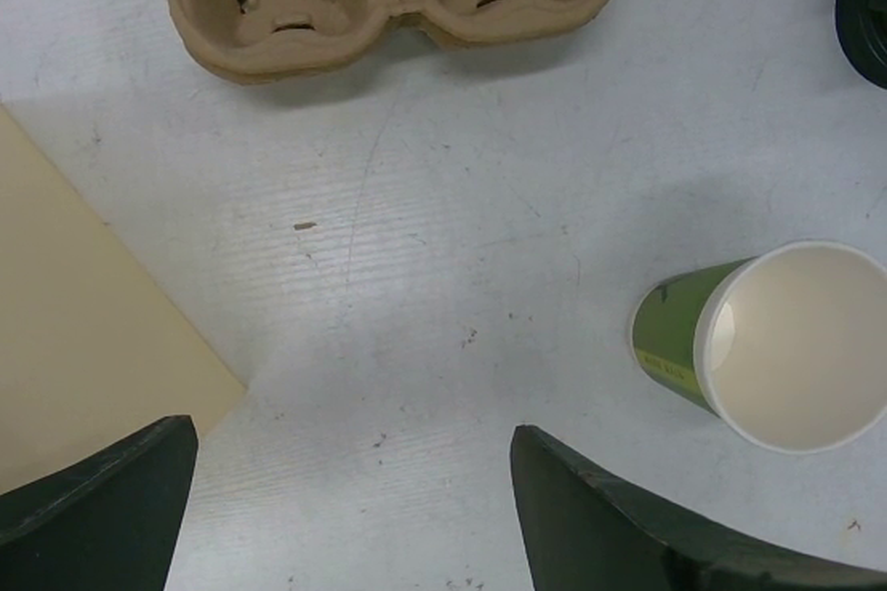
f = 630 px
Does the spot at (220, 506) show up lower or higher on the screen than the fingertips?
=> lower
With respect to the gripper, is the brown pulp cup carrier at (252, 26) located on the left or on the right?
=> left
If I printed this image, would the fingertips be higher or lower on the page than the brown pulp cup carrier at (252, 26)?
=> lower
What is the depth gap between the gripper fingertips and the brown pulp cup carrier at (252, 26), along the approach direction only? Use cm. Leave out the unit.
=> 25.5
